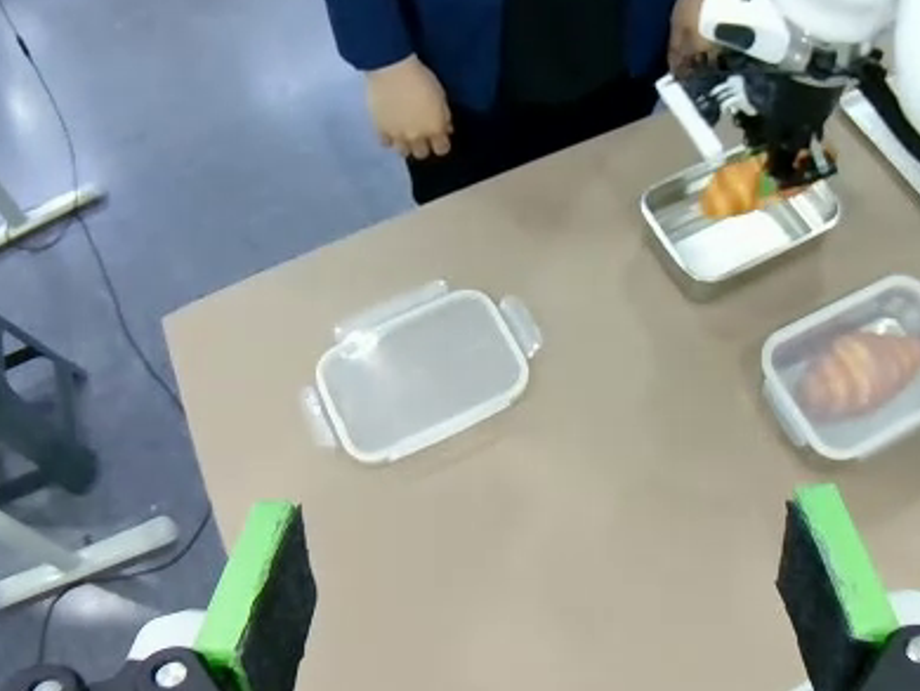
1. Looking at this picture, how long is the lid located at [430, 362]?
Approximately 21.8 centimetres
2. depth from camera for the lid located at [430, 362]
Approximately 80.3 centimetres
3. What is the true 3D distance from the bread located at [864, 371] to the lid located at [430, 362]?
Approximately 40.8 centimetres
